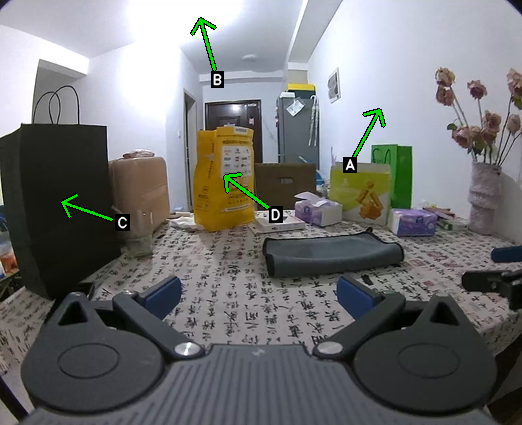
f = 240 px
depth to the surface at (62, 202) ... 0.35 m
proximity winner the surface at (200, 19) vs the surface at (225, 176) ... The surface at (225, 176)
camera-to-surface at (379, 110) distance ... 1.48 m
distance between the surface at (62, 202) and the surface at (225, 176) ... 0.45 m
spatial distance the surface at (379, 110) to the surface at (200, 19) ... 2.45 m
